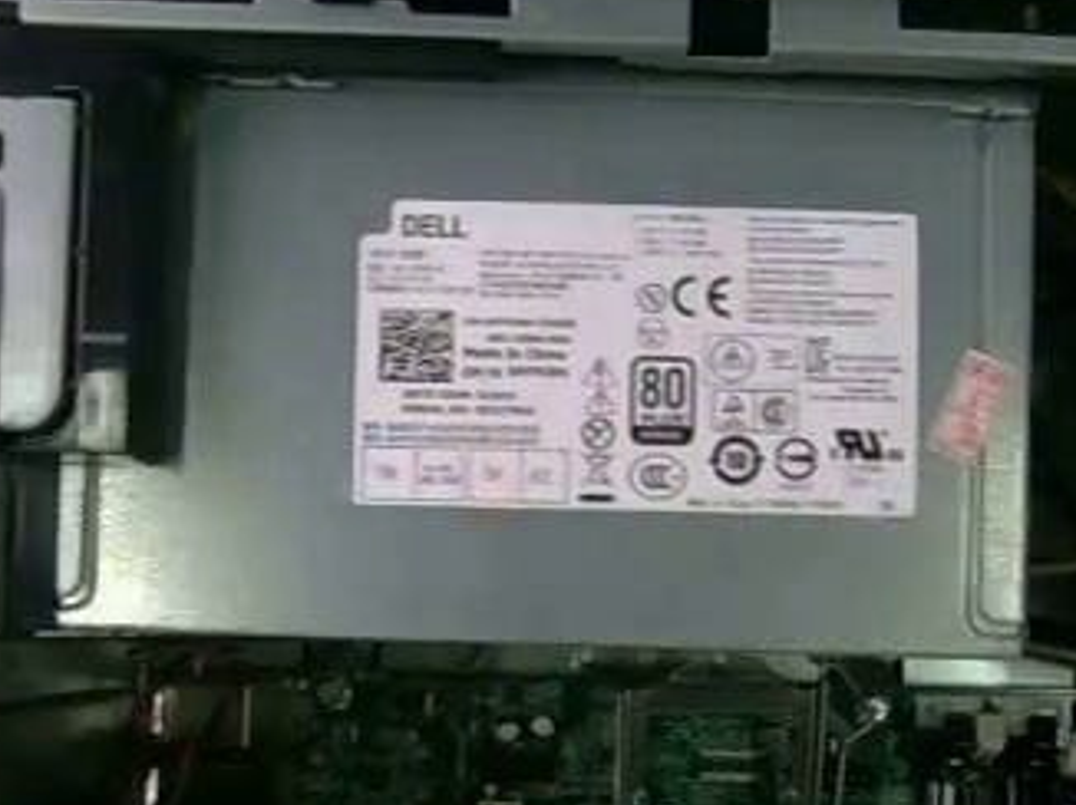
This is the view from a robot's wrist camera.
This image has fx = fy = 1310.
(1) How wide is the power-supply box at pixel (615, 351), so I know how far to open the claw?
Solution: Around 7.8 cm.
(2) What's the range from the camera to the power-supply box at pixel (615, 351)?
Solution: Around 18.1 cm.
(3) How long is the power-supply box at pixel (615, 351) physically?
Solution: Around 11.6 cm.
